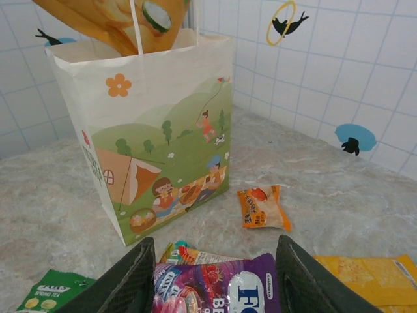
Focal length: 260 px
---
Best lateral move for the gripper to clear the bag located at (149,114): right.
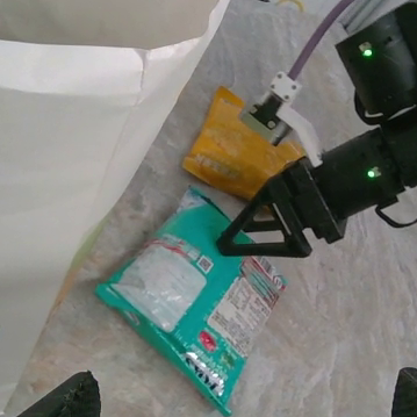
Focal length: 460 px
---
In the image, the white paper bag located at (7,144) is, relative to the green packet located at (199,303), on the left.
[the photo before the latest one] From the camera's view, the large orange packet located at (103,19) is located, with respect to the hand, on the left.
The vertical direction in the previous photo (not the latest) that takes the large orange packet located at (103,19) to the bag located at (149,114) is down.
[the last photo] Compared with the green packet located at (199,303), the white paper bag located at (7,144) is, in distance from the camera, closer.
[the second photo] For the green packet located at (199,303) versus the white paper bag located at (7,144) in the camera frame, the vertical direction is down.
